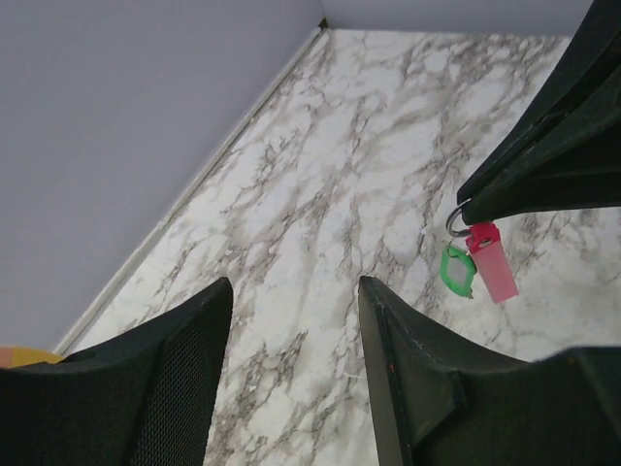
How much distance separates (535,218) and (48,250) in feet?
2.133

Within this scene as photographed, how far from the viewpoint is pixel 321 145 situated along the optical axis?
615 millimetres

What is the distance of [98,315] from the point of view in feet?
1.965

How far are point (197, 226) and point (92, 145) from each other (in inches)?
7.48

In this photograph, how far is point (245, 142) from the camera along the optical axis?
69.1 cm

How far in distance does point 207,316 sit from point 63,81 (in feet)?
1.755

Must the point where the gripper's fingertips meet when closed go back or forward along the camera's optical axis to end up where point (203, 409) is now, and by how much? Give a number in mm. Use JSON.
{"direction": "back", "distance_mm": 42}

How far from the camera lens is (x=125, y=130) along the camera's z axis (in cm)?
57.7

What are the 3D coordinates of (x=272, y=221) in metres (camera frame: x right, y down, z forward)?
(-0.062, -0.024, 0.568)

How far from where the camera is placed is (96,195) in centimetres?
57.6

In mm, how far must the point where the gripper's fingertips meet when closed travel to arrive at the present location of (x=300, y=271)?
358

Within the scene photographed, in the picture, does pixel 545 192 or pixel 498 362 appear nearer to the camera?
pixel 498 362

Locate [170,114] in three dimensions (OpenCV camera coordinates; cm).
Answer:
(-23.8, -20.5, 62.6)

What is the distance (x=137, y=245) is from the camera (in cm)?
65.3

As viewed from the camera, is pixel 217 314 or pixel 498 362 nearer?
pixel 498 362

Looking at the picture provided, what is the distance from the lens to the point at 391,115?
595 mm

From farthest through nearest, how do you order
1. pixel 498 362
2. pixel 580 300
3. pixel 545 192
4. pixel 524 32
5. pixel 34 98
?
pixel 524 32
pixel 34 98
pixel 580 300
pixel 545 192
pixel 498 362

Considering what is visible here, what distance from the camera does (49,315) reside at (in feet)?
1.894

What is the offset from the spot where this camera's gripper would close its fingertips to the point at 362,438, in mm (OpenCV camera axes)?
(56, 182, 229)

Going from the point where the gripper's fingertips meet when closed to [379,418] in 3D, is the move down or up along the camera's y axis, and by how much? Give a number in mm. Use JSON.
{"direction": "down", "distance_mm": 34}

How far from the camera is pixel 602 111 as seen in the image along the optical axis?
0.457 feet

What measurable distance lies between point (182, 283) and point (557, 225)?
496 millimetres

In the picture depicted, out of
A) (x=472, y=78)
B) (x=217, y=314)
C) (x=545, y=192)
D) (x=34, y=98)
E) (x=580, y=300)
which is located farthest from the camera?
(x=472, y=78)

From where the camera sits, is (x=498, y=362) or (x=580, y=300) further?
(x=580, y=300)

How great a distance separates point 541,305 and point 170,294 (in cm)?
48.3

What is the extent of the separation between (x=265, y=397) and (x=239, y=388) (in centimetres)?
3.7

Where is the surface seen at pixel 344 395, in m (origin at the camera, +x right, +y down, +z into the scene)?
(0.033, 0.168, 0.405)
